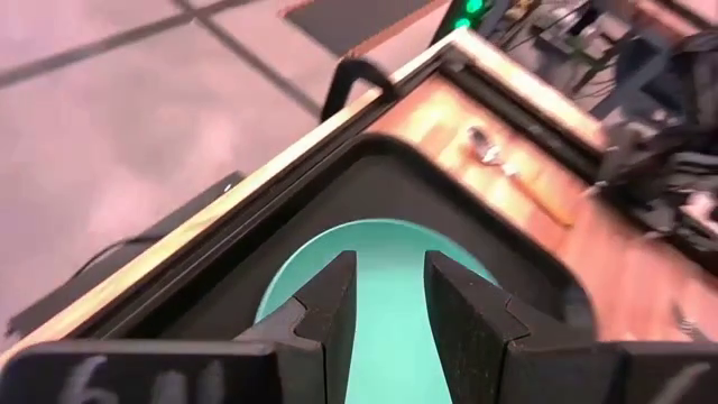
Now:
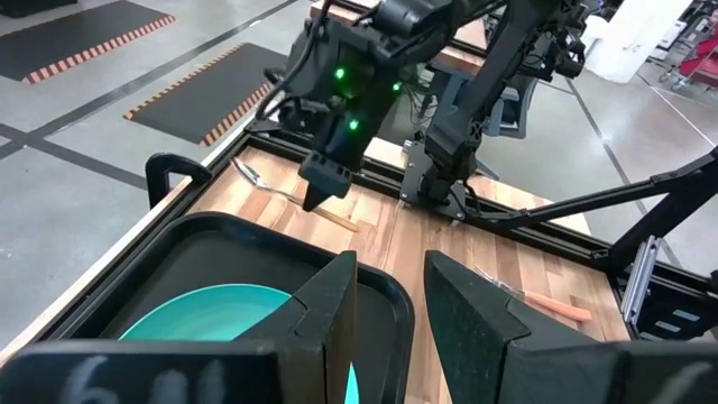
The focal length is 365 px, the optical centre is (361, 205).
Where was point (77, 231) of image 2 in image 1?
[221, 113]
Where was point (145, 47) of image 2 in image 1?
out of view
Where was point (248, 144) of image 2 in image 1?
[438, 70]
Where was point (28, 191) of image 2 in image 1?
[191, 64]
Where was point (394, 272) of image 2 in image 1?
[572, 268]
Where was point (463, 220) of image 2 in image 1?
[667, 236]
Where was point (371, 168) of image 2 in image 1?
[565, 139]
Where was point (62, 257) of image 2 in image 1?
[205, 132]
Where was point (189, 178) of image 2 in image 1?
[375, 92]
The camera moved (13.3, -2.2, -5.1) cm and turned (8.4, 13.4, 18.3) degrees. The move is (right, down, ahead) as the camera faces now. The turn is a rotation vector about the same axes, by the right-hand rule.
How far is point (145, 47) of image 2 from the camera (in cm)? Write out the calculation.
Match in image 1: out of view, so can't triangulate
Depth by eye: about 256.2 cm
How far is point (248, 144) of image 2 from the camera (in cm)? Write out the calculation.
Match in image 1: (438, 70)
Lens distortion: small
With the camera's turn undone = (438, 70) rotated by (-8.4, -13.4, -18.3) degrees = (316, 125)
Disparity in x = 316 - 248 = 68 px
Pixels from centre = 316 - 361 = -45 px
Depth = (focal length * move right - pixels from centre * move ahead) / disparity = (365 * 13.3 - (-45) * (-5.1)) / 68 = (4854.5 - 229.5) / 68 = 4625 / 68 = 68.0 cm
